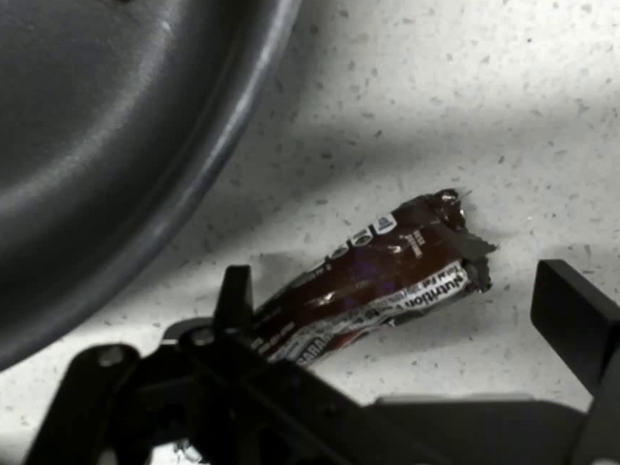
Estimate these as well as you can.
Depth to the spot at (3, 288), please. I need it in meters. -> 0.145 meters
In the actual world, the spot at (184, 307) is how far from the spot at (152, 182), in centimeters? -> 6.9 centimeters
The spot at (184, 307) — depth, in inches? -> 7.4 inches
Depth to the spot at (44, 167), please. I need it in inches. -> 6.1 inches
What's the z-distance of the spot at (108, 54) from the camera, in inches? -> 5.7 inches
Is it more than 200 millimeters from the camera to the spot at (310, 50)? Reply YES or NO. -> NO
